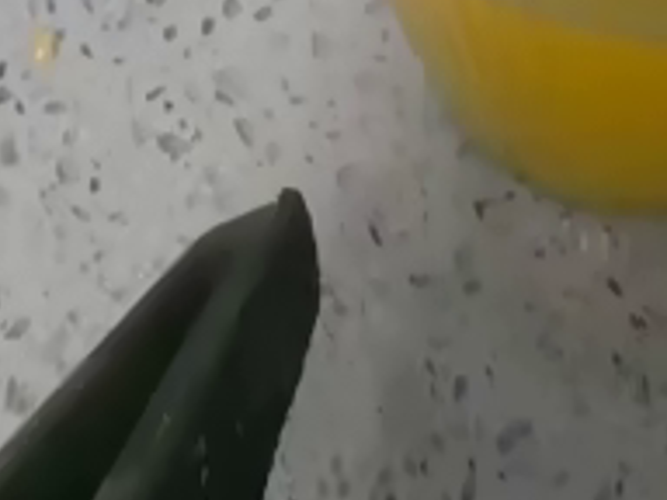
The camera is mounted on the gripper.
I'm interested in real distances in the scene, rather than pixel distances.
[request] How far do you reckon the point at column 449, row 234 is from the point at column 33, row 230?
[reply] 6.1 cm.
[request] how far the point at column 154, row 494 from the point at column 15, row 265
[reply] 9.3 cm.
[request] So which is further, the point at column 189, row 453 or the point at column 33, row 230?
[reply] The point at column 33, row 230.
[request] Who's closer to the camera, the point at column 154, row 494 or the point at column 449, row 234?
[reply] The point at column 154, row 494.
[request] between the point at column 15, row 265 and the point at column 50, row 491 which is further from camera
[reply] The point at column 15, row 265.
[request] Find the distance between the point at column 213, row 418 and the camera.
[reply] 10.4 cm.
[request] I'm wondering how far the point at column 50, row 491 is from the point at column 189, row 453.
[reply] 1.1 cm.
